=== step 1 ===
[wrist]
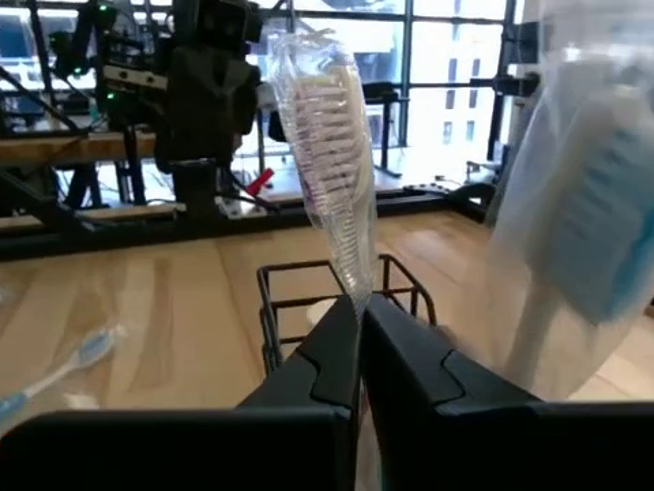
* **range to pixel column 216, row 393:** 29 centimetres
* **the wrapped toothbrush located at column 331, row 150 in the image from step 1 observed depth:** 11 centimetres
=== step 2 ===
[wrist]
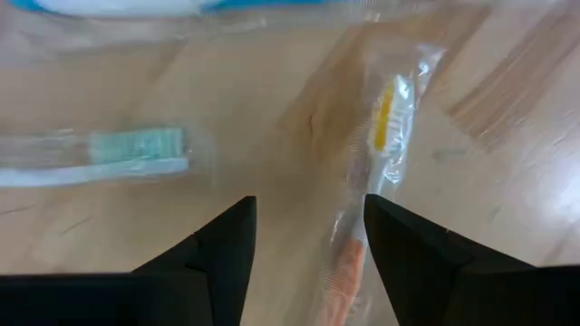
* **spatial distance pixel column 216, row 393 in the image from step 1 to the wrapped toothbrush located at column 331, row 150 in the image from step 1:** 23 centimetres
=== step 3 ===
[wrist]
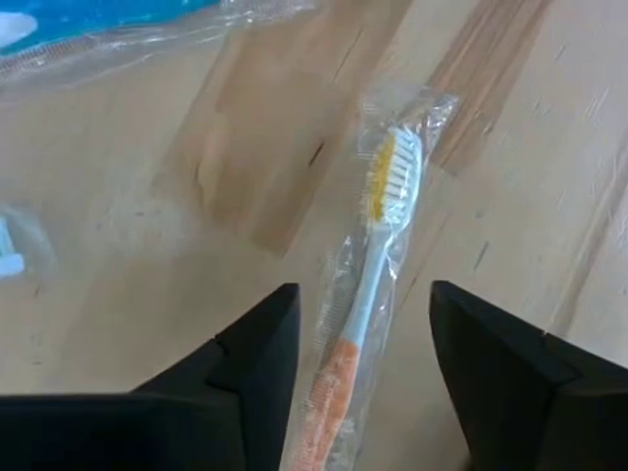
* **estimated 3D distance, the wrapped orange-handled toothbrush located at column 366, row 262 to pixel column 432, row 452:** 6 centimetres
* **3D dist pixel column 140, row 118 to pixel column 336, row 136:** 5 centimetres
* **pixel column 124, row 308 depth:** 11 centimetres
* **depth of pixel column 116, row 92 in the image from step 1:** 37 centimetres
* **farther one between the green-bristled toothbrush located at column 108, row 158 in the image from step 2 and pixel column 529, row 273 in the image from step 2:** The green-bristled toothbrush located at column 108, row 158 in the image from step 2
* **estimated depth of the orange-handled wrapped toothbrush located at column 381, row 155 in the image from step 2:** 12 centimetres
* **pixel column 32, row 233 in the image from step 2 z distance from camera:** 10 centimetres
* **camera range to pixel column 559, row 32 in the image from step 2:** 12 centimetres
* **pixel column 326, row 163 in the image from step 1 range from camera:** 11 centimetres
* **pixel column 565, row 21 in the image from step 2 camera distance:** 12 centimetres
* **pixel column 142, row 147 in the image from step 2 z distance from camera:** 10 centimetres
